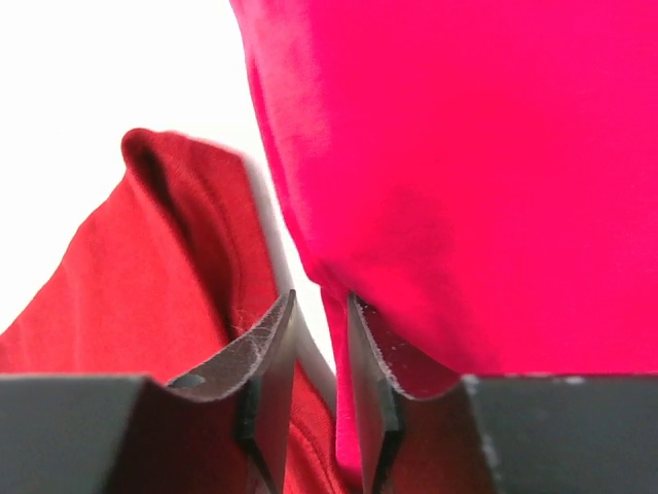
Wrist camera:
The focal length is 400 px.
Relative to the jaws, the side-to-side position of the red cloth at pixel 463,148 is 5cm to the right.
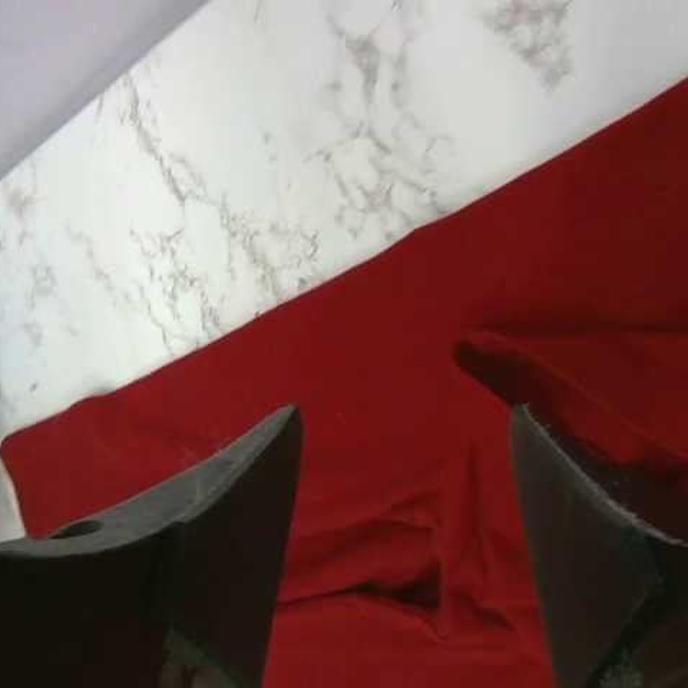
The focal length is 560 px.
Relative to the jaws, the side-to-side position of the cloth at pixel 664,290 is 9cm to the right.
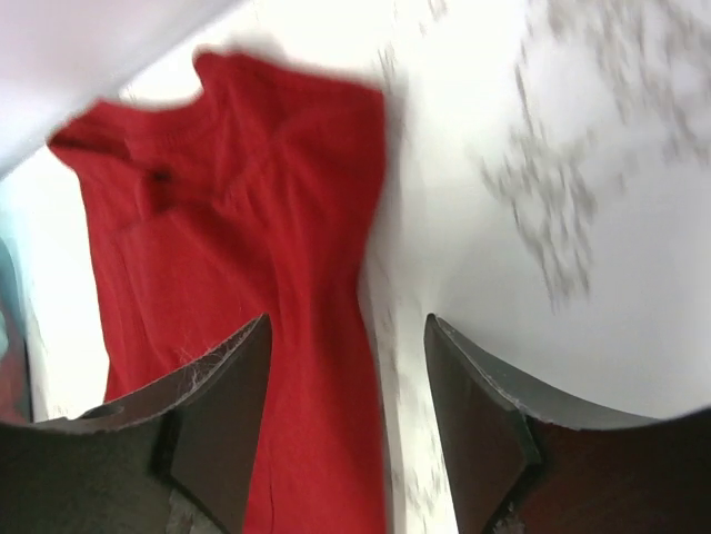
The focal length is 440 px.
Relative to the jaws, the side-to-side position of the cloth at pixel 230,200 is 5cm to the left.
